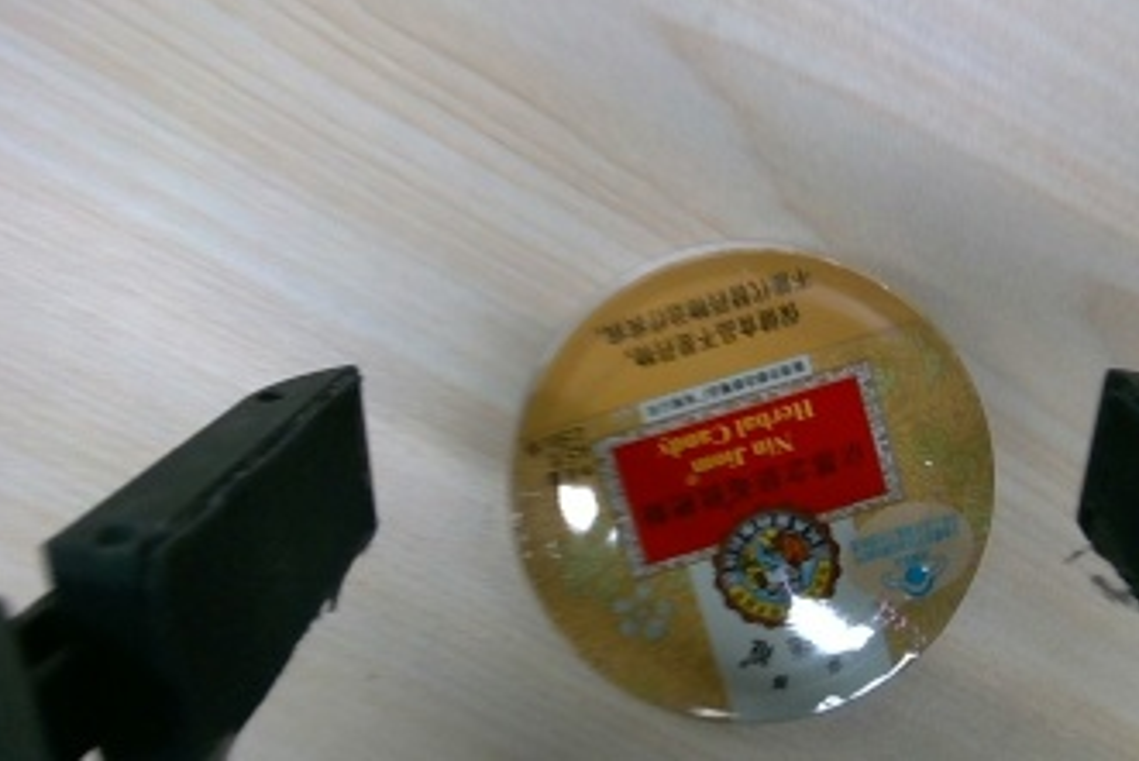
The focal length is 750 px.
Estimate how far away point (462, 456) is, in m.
0.129
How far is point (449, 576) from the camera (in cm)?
13.0
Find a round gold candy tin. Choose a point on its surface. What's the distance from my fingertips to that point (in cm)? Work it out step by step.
Where the fingertips would meet: pixel (718, 391), depth ~ 11.2 cm
Round gold candy tin: pixel (755, 470), depth ~ 10.7 cm
Forward = object depth - fingertip depth = 10.7 - 11.2 = -0.5 cm
Right of the fingertips ~ 0.5 cm
Down from the fingertips ~ 1.1 cm
Total distance = sqrt(forward**2 + right**2 + down**2) = sqrt((-0.5)**2 + 0.5**2 + 1.1**2) = 1.3 cm
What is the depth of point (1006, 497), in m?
0.132
